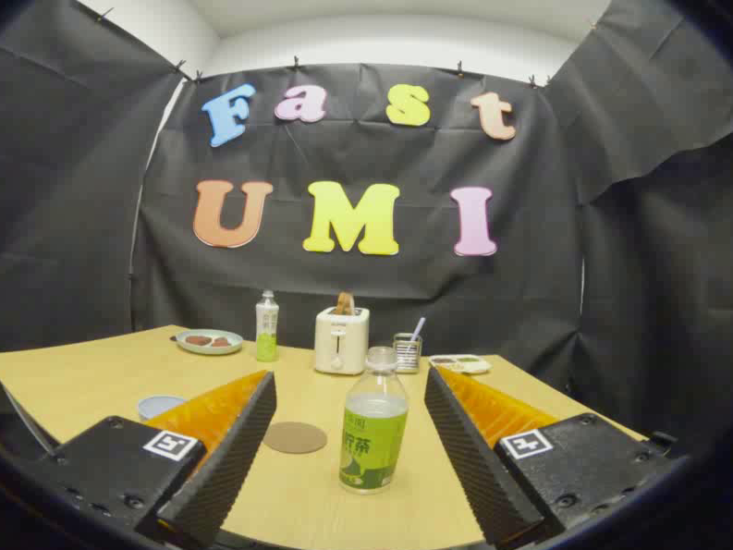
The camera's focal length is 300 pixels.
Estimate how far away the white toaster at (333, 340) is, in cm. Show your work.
Actual size ≈ 12.4 cm
Edges: (314, 339), (368, 342)
Size in the image = √((368 − 314)² + (342 − 339)²) = 54 px
Depth = focal length × actual size ÷ size in the image = 300 × 12.4 ÷ 54 = 68.9 cm
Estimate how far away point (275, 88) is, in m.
1.14
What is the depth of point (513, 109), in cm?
99.6
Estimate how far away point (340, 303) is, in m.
0.73
